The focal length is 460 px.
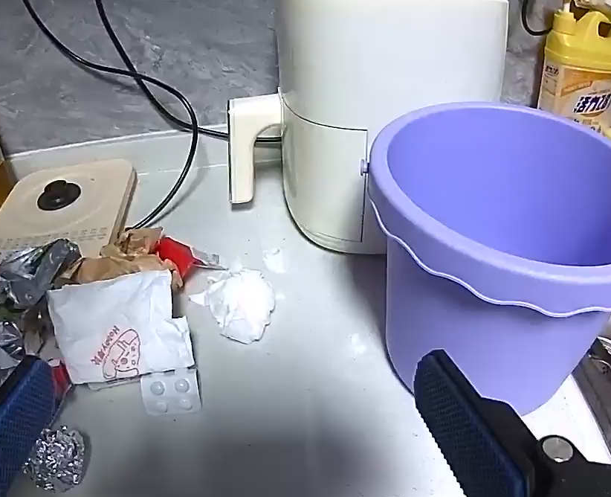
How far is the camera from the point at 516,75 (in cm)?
58.6

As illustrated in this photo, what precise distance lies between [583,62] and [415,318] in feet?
1.574

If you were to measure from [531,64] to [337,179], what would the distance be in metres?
0.416

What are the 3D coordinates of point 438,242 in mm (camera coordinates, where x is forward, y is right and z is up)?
(203, 61, 2)

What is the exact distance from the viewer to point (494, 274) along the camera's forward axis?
0.190m

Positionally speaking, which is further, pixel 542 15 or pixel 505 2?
pixel 542 15

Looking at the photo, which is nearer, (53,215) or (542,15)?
(53,215)

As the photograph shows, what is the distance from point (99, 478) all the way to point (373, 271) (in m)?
0.296

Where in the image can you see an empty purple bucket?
(516,243)

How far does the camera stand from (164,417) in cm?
30.7

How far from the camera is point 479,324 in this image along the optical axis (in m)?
0.226

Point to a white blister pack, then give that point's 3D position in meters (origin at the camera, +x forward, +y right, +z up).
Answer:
(170, 393), at (0.305, -0.093, -0.105)

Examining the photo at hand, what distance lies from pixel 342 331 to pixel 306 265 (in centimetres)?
8.7

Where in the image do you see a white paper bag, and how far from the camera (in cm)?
(122,336), 31.0 cm

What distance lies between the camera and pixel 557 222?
0.325m

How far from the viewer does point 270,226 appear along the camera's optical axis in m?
0.486

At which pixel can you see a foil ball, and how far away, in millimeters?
(56,457), 257 millimeters

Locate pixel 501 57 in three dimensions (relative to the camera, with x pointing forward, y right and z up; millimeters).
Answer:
(341, 172, 157)

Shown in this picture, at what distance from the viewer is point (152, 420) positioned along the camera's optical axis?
30.4cm

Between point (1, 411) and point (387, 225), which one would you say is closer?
point (1, 411)

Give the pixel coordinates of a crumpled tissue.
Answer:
[242, 303]

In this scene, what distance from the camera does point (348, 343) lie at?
365 mm
